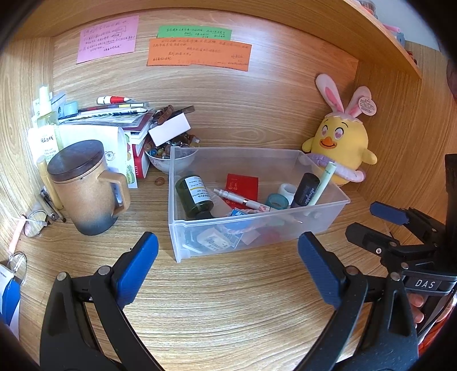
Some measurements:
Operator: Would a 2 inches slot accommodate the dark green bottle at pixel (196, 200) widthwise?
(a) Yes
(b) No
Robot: (a) Yes
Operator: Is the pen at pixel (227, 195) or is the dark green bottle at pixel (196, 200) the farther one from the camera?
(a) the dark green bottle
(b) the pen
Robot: (b) the pen
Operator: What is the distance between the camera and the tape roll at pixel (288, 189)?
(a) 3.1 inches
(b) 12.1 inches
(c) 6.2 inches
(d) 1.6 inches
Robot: (b) 12.1 inches
